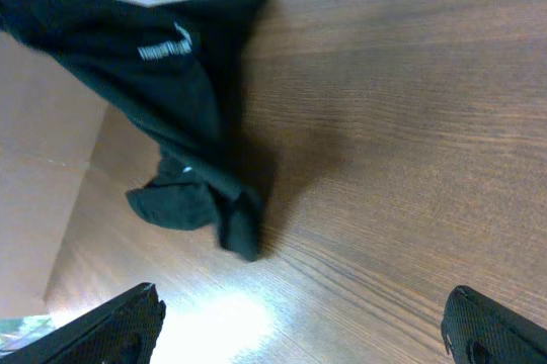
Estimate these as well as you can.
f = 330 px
Would the gripper still be short of the small white logo seen at (151, 52) after advancing 700 mm in the direction it points?
No

Tell me which way, left or right, the TCP should go for the small white logo seen at (151, 52).
It's left for the small white logo seen at (151, 52).

In this wrist-cam shot, should you move up or down to point straight at the small white logo seen at (151, 52)?
In the picture, up.

